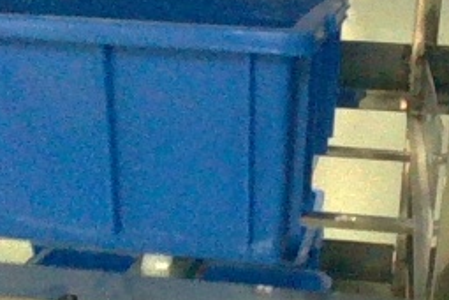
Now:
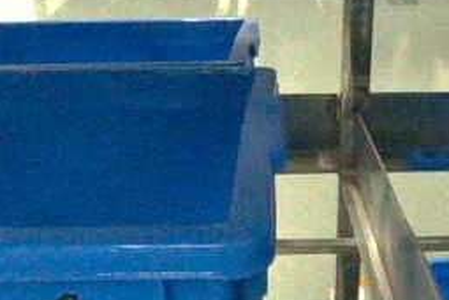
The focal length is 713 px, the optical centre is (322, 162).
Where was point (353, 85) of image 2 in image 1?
[423, 38]
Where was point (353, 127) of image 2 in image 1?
[420, 73]
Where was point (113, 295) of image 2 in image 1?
[220, 68]
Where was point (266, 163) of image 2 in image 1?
[322, 20]
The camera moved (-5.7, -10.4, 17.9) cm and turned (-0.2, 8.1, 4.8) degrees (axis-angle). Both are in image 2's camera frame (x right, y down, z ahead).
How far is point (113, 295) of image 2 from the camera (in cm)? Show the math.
Match in image 1: (220, 68)
Lens distortion: small
Corrected for the turn = (220, 68) rotated by (0.2, -8.1, -4.8) degrees = (106, 76)
Shift in y = 76 - 295 = -219 px
Pixels from centre = 76 - 162 = -86 px
Depth = (focal length * move down - pixels from centre * move ahead) / shift = (713 * (-10.4) - (-86) * 17.9) / (-219) = (-7415.2 - (-1539.4)) / (-219) = -5875.8 / (-219) = 26.8 cm
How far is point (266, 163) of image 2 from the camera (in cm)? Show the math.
Match in image 1: (322, 20)
Lens distortion: small
Corrected for the turn = (322, 20) rotated by (0.2, -8.1, -4.8) degrees = (208, 21)
Shift in y = 21 - 163 = -142 px
Pixels from centre = 21 - 162 = -141 px
Depth = (focal length * move down - pixels from centre * move ahead) / shift = (713 * (-10.4) - (-141) * 17.9) / (-142) = (-7415.2 - (-2523.9)) / (-142) = -4891.3 / (-142) = 34.4 cm
